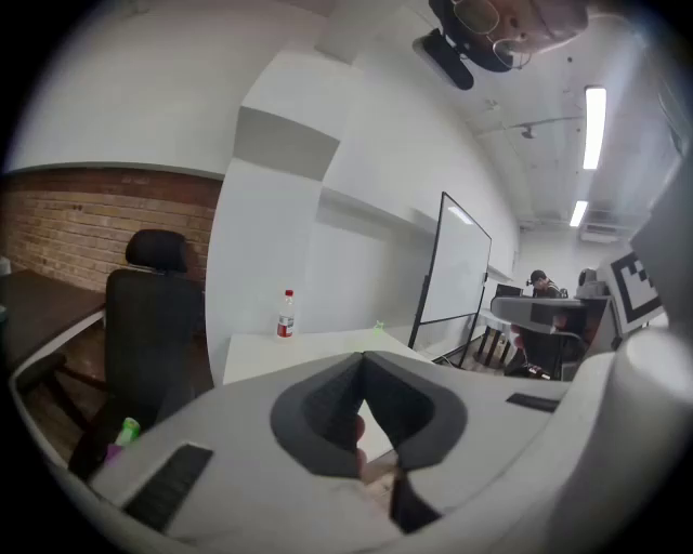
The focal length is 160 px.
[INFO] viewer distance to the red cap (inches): 23.8
